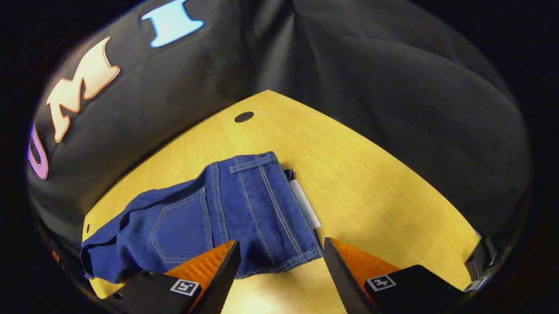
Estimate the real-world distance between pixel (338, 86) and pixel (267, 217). They're about 29.3in apart.
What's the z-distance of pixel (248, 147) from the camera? Depth: 13.1in.
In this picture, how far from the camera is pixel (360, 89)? Depth: 23.9in.
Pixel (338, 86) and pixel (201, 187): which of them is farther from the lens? Pixel (338, 86), by depth.
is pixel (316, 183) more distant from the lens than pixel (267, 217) Yes
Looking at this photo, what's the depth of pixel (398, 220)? The camera is 6.0in from pixel (398, 220).
